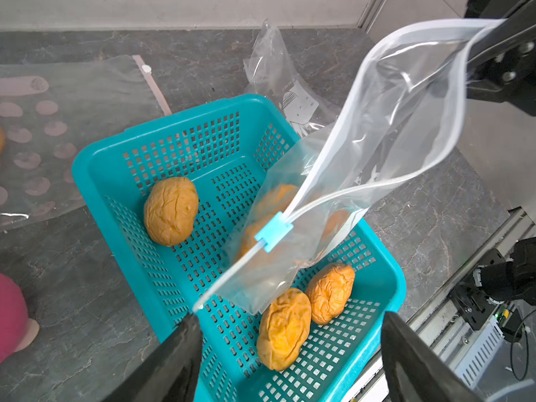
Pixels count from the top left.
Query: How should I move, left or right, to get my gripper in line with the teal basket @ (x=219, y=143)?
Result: left
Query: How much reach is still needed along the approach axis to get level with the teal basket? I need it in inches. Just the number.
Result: 12.4
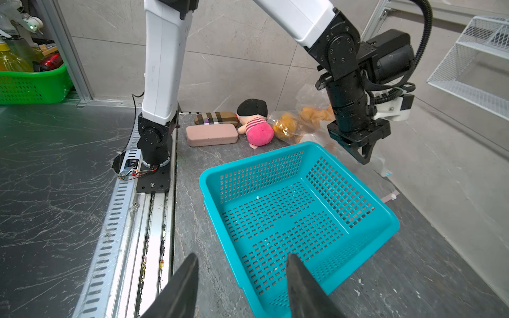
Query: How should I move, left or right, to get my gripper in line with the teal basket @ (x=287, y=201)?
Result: right
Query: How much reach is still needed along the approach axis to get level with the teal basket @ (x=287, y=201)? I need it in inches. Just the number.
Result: 12.4
